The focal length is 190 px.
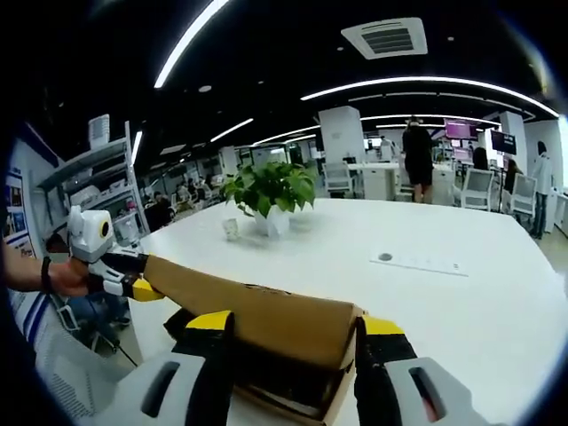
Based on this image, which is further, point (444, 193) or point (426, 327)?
point (444, 193)

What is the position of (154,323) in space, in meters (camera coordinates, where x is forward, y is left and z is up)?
(0.339, 0.355, -0.246)

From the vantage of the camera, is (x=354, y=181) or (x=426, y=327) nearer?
(x=426, y=327)

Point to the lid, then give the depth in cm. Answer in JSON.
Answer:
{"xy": [266, 316], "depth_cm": 10.4}

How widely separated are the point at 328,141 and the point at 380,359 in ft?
19.30

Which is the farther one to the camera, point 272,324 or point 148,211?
point 148,211

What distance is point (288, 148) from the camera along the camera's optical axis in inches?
218.55

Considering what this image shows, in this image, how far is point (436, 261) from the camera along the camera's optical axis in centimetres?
39.9

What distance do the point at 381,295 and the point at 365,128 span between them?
6.72m

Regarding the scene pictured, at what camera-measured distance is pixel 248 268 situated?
55.3 centimetres

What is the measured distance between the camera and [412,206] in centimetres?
82.0

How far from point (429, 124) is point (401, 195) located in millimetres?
4084

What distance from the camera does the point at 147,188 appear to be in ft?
15.39

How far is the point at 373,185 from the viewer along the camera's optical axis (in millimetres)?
2896

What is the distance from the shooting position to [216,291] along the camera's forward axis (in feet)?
0.44

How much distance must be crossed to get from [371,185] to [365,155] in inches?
104.40

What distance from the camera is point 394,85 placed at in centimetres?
311.9

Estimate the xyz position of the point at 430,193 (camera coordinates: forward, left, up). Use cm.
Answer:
(216.1, -200.2, 49.6)
